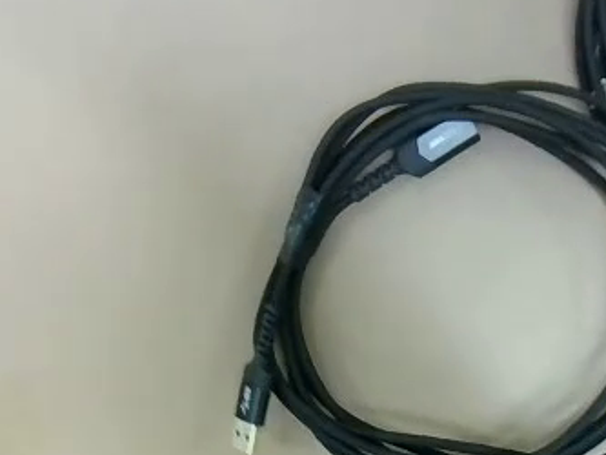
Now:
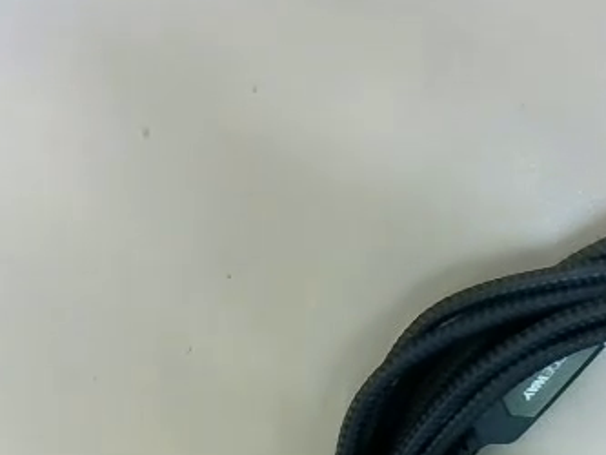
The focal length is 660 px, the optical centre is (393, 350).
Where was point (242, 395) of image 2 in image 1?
[281, 118]
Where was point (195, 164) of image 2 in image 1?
[309, 2]
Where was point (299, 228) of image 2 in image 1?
[347, 44]
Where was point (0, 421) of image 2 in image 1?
[127, 99]
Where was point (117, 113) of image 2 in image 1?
out of view
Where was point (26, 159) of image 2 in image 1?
out of view
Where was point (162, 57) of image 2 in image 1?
out of view
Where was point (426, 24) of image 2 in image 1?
out of view
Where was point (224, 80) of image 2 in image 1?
out of view
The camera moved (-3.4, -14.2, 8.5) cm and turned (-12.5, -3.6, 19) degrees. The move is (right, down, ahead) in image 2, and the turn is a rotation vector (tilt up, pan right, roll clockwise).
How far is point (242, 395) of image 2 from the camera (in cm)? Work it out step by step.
Same point in image 1: (281, 118)
Lens distortion: too large to triangulate
Depth ≈ 15.1 cm
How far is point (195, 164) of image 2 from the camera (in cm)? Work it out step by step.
Same point in image 1: (309, 2)
Lens distortion: too large to triangulate
Depth ≈ 13.4 cm
